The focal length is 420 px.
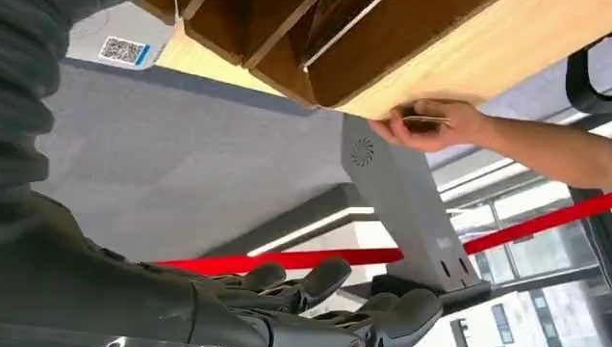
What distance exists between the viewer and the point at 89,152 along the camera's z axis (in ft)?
6.69

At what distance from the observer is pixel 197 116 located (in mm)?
1932

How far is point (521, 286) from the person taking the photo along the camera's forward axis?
317.4 centimetres

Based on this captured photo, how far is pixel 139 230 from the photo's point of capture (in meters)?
3.33

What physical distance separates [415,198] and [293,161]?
1521mm

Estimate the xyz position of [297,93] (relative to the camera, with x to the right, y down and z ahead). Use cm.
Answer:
(-0.3, -3.1, 16.3)

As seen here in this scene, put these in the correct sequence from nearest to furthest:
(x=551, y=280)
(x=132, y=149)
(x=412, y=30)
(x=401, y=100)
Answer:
1. (x=412, y=30)
2. (x=401, y=100)
3. (x=132, y=149)
4. (x=551, y=280)

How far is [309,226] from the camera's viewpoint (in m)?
3.44

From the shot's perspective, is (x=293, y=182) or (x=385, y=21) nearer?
(x=385, y=21)

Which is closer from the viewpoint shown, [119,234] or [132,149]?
[132,149]

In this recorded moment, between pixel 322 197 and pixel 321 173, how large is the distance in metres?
0.45

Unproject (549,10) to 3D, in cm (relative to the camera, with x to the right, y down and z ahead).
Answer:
(21.8, -14.6, 36.1)

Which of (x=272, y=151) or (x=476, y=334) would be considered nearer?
(x=272, y=151)

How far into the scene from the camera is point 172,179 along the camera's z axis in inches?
100.10

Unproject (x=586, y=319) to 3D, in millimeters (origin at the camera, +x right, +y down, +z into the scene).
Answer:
(2069, 1074, 2905)

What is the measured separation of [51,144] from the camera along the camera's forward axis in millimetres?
1896

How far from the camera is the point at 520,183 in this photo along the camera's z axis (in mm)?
3784

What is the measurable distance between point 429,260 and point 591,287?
2.60 meters

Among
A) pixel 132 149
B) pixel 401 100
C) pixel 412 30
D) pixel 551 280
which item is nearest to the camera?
pixel 412 30

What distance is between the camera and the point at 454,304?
1.04 metres

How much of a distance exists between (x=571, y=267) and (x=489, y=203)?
1201 mm

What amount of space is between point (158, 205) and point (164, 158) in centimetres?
73.3

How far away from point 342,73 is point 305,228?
3.36 metres
